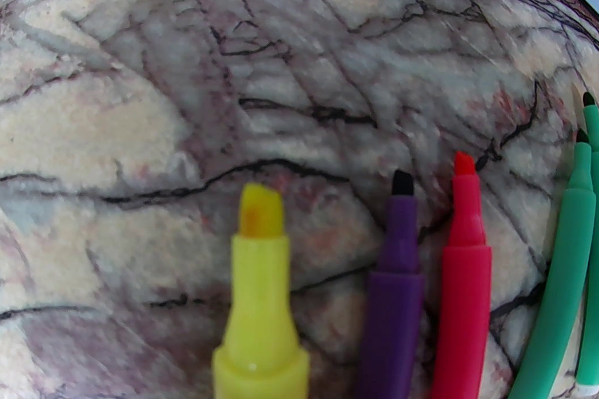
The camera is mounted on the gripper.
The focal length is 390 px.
### Flicking between left and right images of a stereo camera here, which would appear to jump more: the yellow marker at <260, 363> or the purple marker at <397, 282>? Return JSON.
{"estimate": "the yellow marker"}

### Sweeping a sheet leftward across the whole view, which ends up covered last: the yellow marker at <260, 363> or the purple marker at <397, 282>? Return JSON.
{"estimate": "the yellow marker"}

### Which side of the yellow marker at <260, 363>, right or left in the image, would need padding to protect it from a sideways knock against the purple marker at <397, 282>? Return JSON.
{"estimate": "right"}

